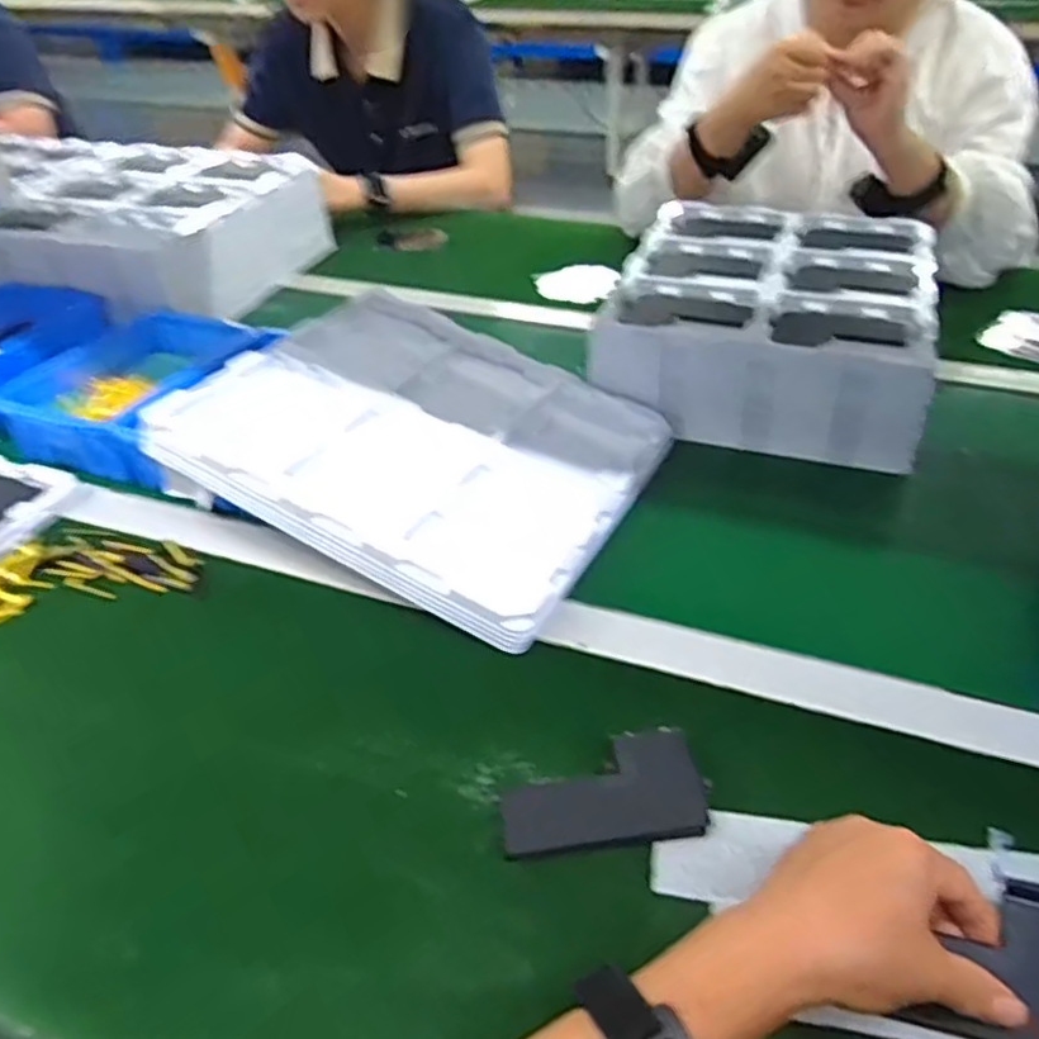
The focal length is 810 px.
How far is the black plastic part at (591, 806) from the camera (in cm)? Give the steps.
Edge pixels: (499, 808), (706, 781)
True span ≈ 11.7 cm
Apparent span = sqrt((706 - 499)^2 + (808 - 781)^2) = 209 px
Depth = focal length * true span / apparent span = 810 * 11.7 / 209 = 45.3 cm
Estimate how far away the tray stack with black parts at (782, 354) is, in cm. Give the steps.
Edge pixels: (586, 341), (937, 341)
True span ≈ 36.7 cm
Apparent span = 937 - 586 = 351 px
Depth = focal length * true span / apparent span = 810 * 36.7 / 351 = 84.7 cm
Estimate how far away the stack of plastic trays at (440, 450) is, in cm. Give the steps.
Edge pixels: (167, 395), (559, 605)
True span ≈ 36.1 cm
Apparent span = sqrt((559 - 167)^2 + (605 - 395)^2) = 445 px
Depth = focal length * true span / apparent span = 810 * 36.1 / 445 = 65.7 cm
